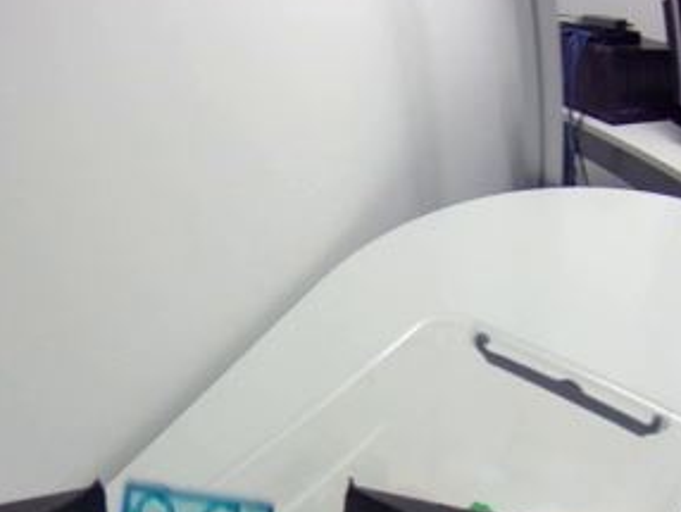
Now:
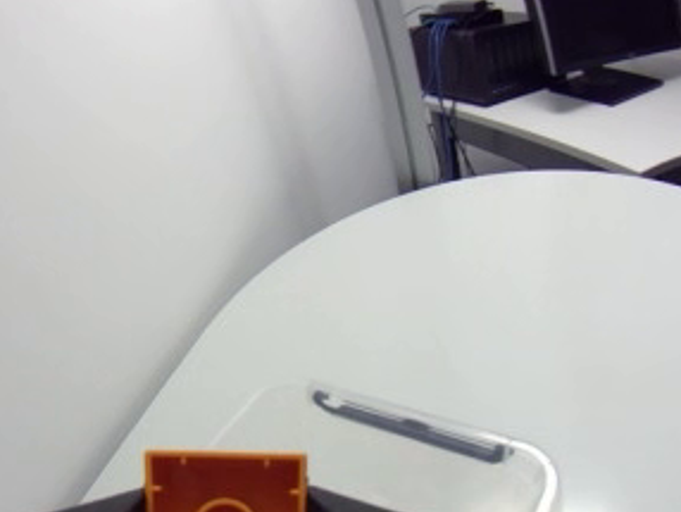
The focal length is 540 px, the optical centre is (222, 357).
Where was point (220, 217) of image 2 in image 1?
[352, 173]
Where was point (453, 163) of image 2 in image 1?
[570, 175]
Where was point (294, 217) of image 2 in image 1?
[414, 196]
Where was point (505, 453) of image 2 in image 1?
[662, 425]
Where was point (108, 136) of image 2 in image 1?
[263, 66]
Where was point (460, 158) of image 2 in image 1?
[578, 171]
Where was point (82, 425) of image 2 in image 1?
[188, 347]
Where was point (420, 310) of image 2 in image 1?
[540, 301]
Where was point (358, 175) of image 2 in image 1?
[482, 166]
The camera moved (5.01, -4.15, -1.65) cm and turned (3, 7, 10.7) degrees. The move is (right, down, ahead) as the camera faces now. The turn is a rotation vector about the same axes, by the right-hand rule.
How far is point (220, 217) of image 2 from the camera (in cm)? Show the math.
In image 1: (352, 173)
Lens distortion: too large to triangulate
Depth by eye: about 75.6 cm
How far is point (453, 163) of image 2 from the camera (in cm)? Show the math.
In image 1: (570, 175)
Lens distortion: too large to triangulate
Depth by eye: about 131.1 cm
